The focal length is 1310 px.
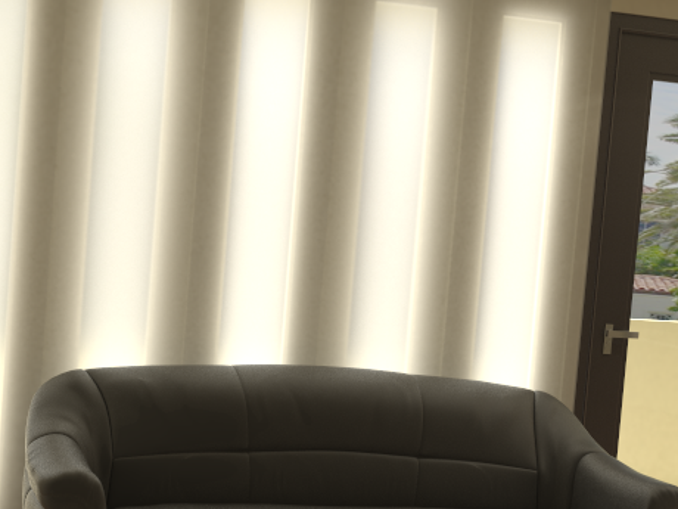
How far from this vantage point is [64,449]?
432cm

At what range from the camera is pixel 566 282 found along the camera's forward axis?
565 cm

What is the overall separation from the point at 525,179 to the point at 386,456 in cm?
138

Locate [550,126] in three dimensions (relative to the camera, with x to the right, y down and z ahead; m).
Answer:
(0.88, -0.53, 5.59)

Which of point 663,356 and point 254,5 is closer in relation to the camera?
point 254,5

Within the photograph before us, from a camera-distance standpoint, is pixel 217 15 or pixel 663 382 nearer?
pixel 217 15

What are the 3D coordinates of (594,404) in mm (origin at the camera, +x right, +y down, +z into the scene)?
(1106, 656, 5764)

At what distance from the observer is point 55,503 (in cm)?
395

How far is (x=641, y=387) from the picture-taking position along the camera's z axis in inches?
231

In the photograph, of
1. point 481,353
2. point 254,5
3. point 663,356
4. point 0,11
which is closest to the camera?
point 0,11

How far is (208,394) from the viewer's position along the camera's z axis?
476 cm

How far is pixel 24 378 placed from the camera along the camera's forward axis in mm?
4911

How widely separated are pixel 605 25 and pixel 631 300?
1.18 meters

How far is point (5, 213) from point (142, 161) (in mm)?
563

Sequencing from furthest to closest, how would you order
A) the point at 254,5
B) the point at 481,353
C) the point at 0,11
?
the point at 481,353, the point at 254,5, the point at 0,11

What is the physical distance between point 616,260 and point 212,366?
6.30 feet

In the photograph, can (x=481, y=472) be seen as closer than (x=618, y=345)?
Yes

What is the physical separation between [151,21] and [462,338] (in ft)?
5.97

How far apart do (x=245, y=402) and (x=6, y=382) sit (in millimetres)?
927

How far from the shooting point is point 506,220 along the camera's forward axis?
5.54 m

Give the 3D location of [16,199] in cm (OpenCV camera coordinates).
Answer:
(-122, -21, 488)

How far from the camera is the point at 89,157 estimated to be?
4.97 m

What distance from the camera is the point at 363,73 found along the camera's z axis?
531 cm
